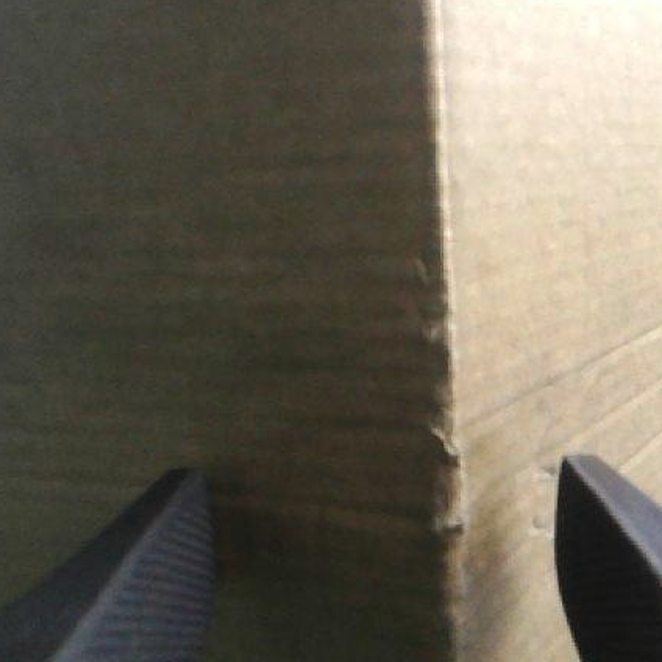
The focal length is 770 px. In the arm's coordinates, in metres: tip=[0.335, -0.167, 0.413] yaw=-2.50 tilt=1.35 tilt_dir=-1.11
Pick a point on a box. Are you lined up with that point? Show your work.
Box: pixel (436, 289)
Going straight down, the gripper lands at: (385, 516)
Offset right in the image ≈ -0.020 m, after correcting for the viewing angle (in raw pixels, the point is right of the landing spot)
Offset up in the image ≈ 0.004 m
Image right, in the arm's axes = (cos(yaw), sin(yaw)) = (cos(-2.50), sin(-2.50)) = (-0.801, -0.598)
Image up, in the arm's axes = (-sin(yaw), cos(yaw)) = (0.598, -0.801)
Move = offset right × image right + offset up × image up = -0.020 × (-0.801, -0.598) + 0.004 × (0.598, -0.801) = (0.018, 0.009) m
Goal = tip + move = (0.335, -0.167) + (0.018, 0.009) = (0.353, -0.158) m
Length of the move = √(0.018² + 0.009²) = 0.02012 m
Lined up (within 0.02 m)? 0.02012 ≥ 0.02, so no
